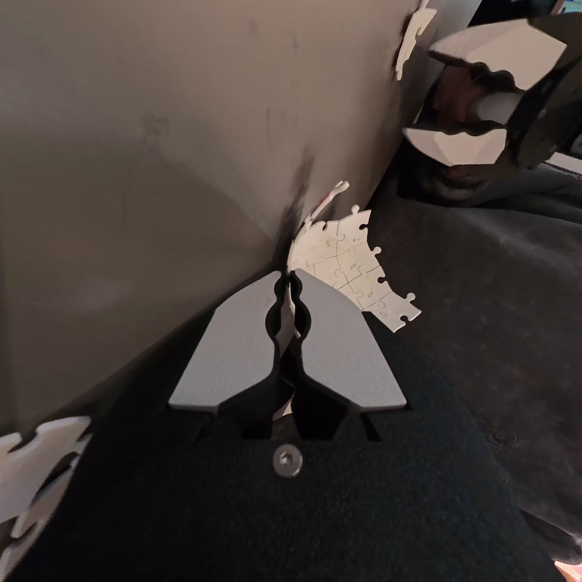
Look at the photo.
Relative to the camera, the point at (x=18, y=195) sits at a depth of 3.7 cm.
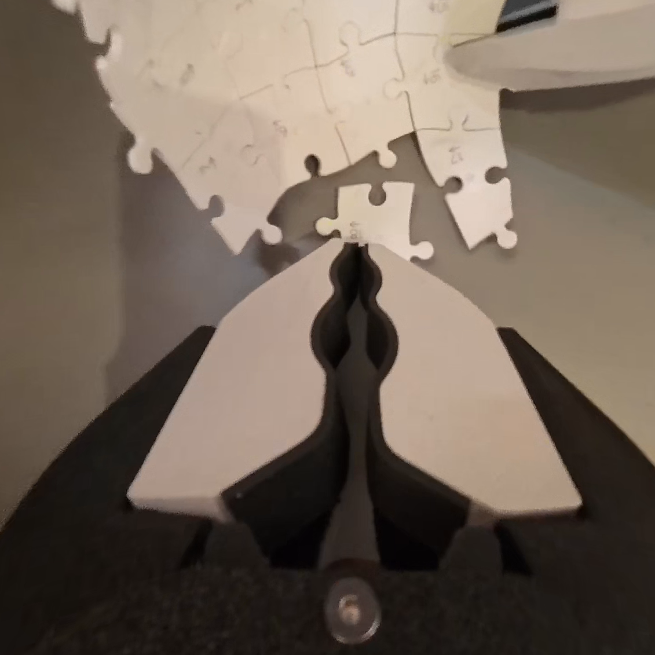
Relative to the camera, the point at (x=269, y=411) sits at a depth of 7.8 cm.
